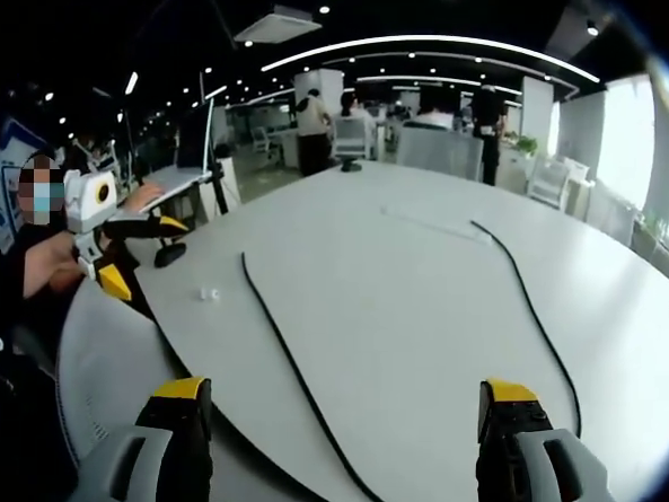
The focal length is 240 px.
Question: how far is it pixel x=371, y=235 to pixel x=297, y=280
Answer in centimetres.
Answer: 21.4

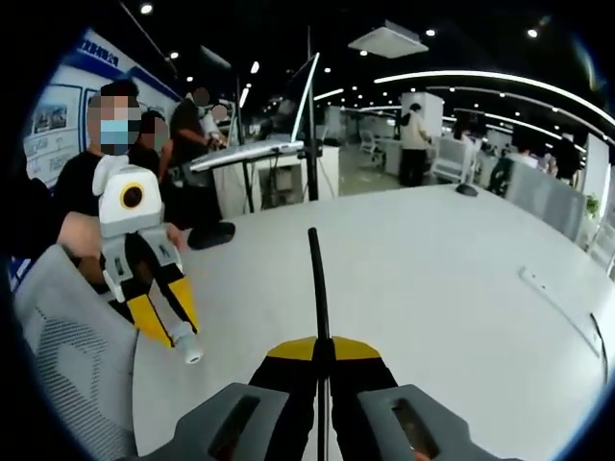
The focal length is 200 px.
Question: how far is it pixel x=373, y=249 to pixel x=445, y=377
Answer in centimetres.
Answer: 22.5

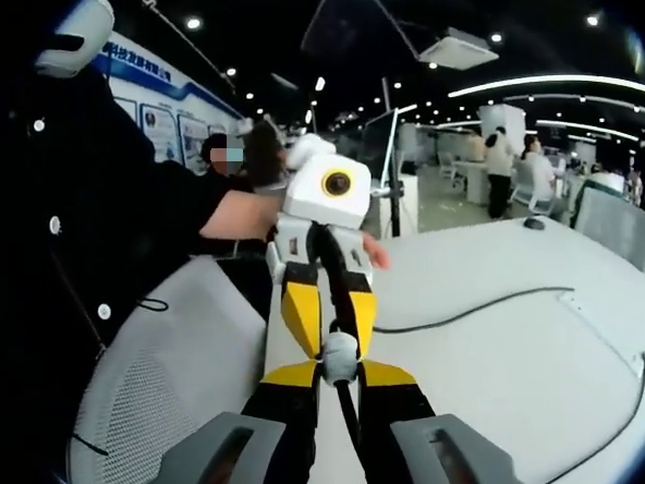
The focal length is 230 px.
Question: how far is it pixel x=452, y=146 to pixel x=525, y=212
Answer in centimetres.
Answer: 328.1

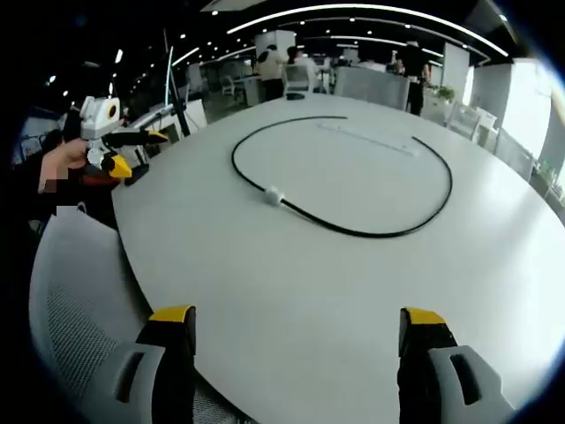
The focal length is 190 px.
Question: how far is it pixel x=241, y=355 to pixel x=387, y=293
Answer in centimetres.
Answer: 16.6

